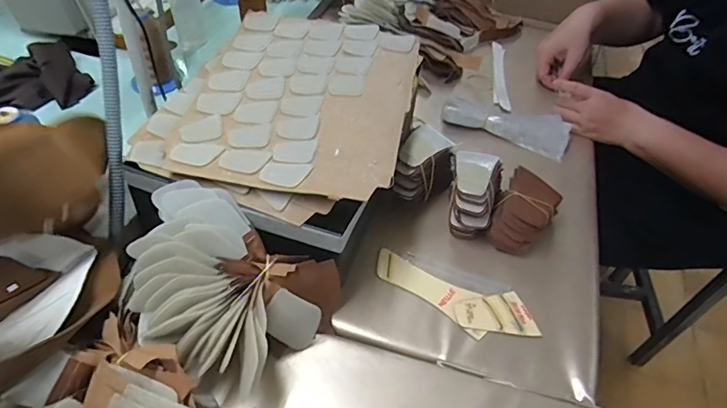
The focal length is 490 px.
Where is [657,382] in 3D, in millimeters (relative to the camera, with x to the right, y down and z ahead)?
(770, 469, 1287)

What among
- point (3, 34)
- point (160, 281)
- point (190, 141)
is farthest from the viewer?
point (3, 34)

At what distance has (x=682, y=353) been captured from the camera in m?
1.418

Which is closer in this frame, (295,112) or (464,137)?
(295,112)

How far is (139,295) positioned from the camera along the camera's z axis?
43.6 cm

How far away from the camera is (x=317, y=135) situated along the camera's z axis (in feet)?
1.758

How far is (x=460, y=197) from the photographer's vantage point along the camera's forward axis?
0.580 meters

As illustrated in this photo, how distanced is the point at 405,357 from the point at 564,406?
0.159 metres

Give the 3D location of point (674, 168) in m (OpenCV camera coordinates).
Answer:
(0.459, -0.052, 0.725)

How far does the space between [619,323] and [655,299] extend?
116 millimetres

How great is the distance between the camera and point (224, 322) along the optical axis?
0.449 metres

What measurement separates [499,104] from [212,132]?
1.593ft

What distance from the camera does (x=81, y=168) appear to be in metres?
0.443

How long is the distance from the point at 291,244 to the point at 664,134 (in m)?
0.585

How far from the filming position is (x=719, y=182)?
0.695 metres

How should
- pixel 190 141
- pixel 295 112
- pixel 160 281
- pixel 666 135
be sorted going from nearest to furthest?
pixel 160 281
pixel 190 141
pixel 295 112
pixel 666 135

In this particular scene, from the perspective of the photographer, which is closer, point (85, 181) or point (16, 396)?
point (16, 396)

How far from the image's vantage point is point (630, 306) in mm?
1311

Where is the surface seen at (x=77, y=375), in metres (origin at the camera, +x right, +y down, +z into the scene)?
(-0.232, 0.139, 0.399)

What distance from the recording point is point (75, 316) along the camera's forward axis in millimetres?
411

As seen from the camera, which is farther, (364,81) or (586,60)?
(586,60)

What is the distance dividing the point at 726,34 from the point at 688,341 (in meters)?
1.045
